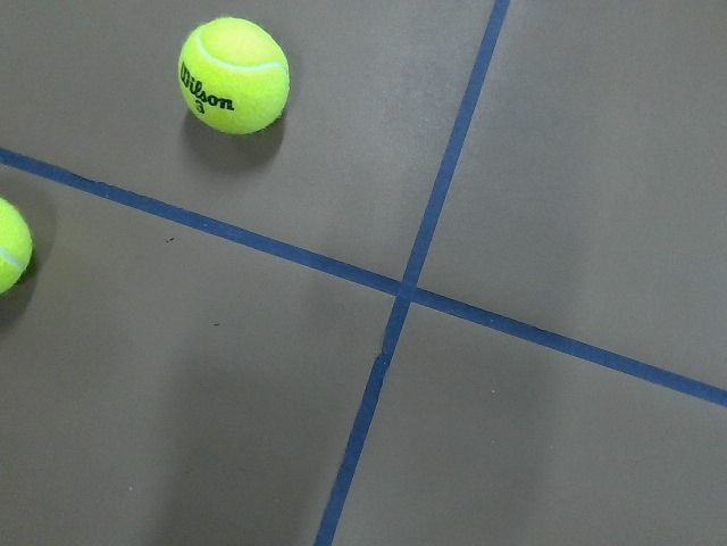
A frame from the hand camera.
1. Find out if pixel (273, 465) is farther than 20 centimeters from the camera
Yes
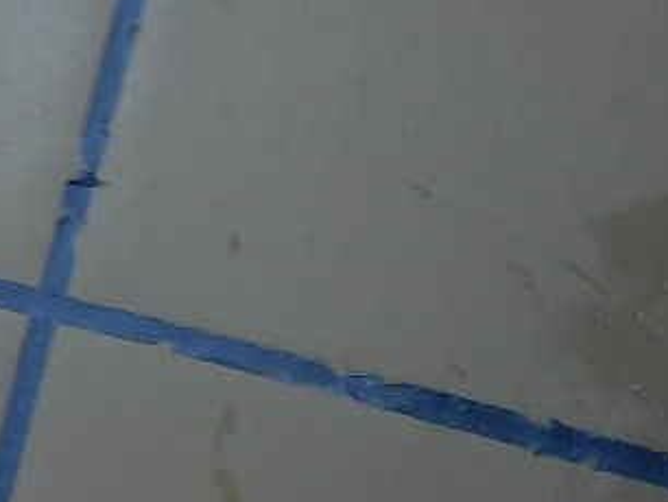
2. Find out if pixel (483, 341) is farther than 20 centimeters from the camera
Yes
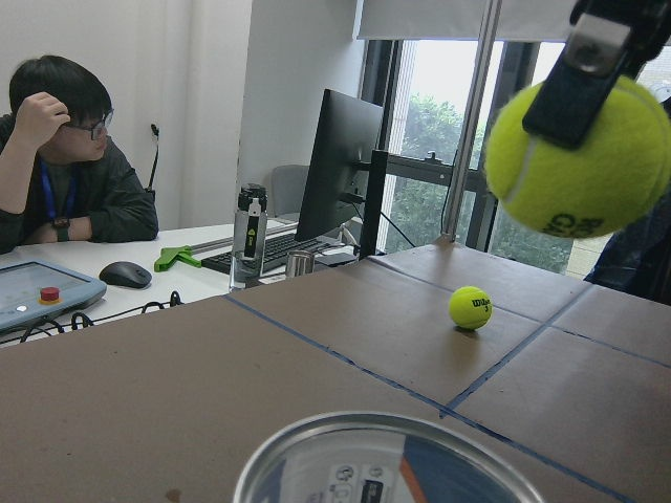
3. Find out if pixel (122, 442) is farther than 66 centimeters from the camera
No
